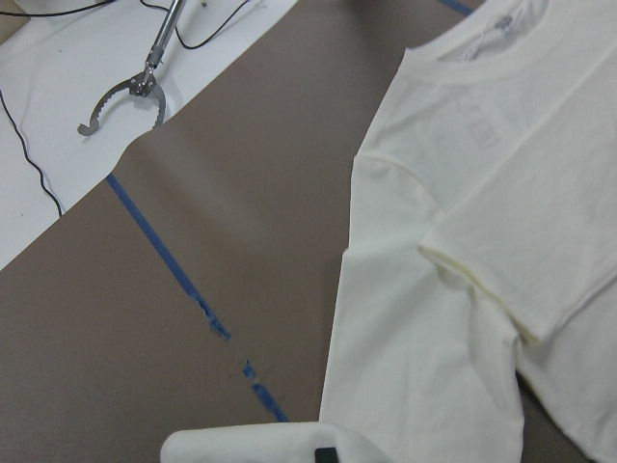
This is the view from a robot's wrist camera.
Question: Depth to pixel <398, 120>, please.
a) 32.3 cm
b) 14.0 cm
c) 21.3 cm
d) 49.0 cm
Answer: d

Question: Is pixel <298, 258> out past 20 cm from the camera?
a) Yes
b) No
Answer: a

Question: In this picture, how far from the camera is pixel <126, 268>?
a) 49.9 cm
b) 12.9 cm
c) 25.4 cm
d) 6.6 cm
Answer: a

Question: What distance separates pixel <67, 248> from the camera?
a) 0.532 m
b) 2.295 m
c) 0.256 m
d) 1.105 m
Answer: a

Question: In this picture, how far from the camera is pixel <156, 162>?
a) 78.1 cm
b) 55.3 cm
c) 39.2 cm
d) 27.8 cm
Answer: b

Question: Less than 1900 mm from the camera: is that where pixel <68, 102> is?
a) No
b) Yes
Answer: b

